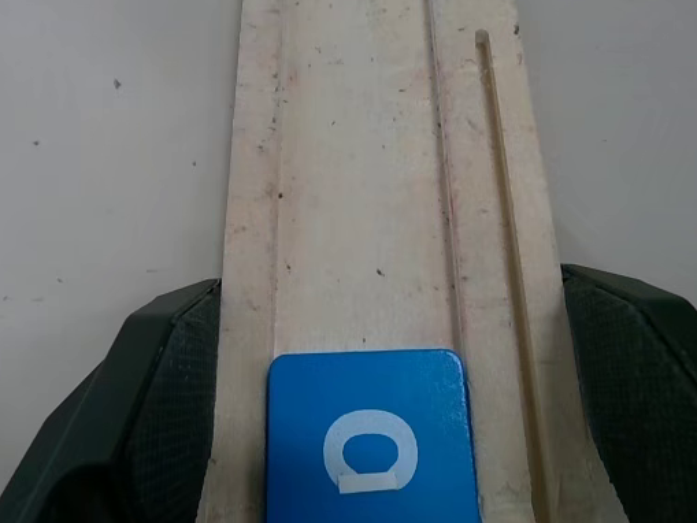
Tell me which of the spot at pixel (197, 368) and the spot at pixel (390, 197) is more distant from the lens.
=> The spot at pixel (390, 197).
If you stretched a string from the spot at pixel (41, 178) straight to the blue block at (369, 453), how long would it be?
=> 0.089 meters.
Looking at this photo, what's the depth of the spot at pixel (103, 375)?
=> 0.067 meters.
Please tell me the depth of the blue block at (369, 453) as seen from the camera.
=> 0.086 meters.
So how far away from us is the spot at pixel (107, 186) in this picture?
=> 0.113 meters.
